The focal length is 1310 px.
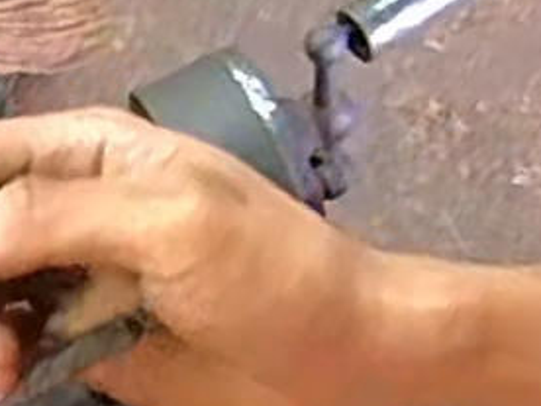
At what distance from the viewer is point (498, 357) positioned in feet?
1.11

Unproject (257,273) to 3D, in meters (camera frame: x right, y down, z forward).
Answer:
(-0.003, 0.016, 0.298)

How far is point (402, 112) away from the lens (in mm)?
1588

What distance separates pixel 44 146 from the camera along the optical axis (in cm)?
31.6

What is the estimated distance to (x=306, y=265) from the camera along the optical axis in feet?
1.01

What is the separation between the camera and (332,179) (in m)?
0.66

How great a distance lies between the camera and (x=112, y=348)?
33.3cm

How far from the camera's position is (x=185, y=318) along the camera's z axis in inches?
11.90

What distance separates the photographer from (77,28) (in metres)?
1.64

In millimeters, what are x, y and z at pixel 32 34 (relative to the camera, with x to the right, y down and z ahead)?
(-280, -197, 1533)

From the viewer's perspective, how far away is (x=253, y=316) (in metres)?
0.30
